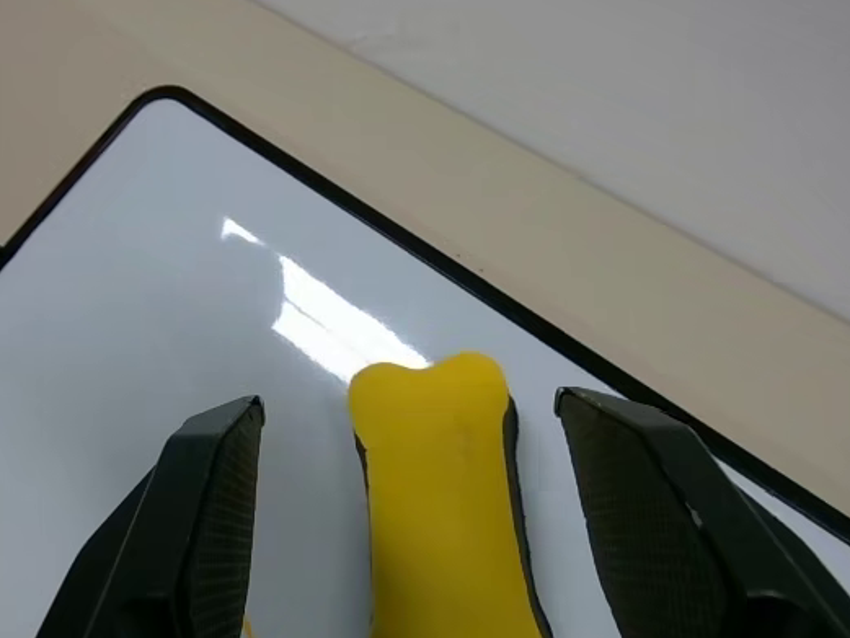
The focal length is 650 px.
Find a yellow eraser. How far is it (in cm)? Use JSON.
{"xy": [452, 534], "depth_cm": 13.2}
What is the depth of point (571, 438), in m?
0.11
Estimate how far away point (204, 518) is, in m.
0.07
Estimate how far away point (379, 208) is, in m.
0.18
